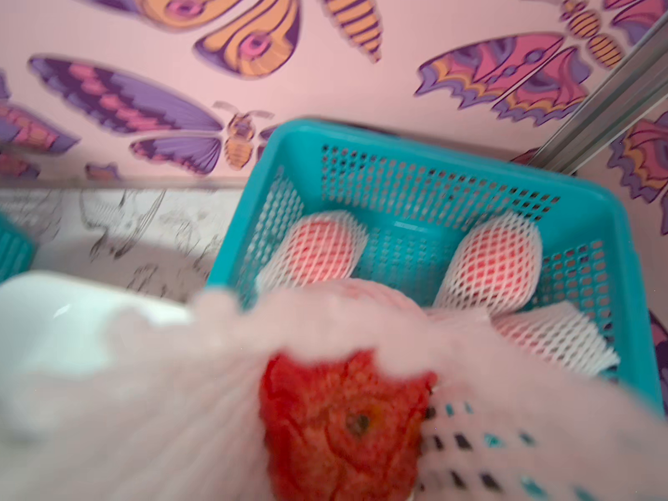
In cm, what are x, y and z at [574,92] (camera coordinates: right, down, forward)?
(25.0, -15.3, 28.4)

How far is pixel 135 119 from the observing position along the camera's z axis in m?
0.323

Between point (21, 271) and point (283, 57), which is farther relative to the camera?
point (21, 271)

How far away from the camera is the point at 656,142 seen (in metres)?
0.255

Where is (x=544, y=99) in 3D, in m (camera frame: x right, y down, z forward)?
(0.225, -0.149, 0.293)

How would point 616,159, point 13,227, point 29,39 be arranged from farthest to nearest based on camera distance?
1. point 13,227
2. point 616,159
3. point 29,39

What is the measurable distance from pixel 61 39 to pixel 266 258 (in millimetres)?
249

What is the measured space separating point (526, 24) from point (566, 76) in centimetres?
8.0

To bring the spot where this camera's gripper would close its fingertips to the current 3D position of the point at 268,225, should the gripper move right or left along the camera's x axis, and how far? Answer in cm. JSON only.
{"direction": "left", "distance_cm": 6.9}

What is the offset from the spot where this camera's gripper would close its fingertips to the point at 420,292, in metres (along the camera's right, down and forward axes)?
(0.100, -0.002, 0.238)

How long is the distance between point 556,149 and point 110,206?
570mm

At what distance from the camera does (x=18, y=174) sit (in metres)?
0.397

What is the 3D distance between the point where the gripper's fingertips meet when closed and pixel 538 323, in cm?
23.1

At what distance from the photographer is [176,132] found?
33.9 cm

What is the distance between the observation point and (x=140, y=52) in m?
0.256

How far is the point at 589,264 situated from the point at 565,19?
0.204 m

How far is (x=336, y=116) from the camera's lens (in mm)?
314

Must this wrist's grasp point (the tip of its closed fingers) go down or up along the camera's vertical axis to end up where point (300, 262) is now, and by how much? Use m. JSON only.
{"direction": "up", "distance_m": 0.039}

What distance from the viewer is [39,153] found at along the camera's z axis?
0.370 m

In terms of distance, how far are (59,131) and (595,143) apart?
0.616 meters

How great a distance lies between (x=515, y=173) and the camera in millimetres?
270

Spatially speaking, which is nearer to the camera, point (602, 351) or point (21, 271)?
point (602, 351)

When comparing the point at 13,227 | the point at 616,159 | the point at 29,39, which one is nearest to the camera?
the point at 29,39

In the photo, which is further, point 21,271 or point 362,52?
point 21,271

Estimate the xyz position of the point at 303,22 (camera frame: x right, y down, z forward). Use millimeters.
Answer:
(-25, -177, 232)

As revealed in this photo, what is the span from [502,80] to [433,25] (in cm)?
9.6

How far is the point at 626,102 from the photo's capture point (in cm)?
26.3
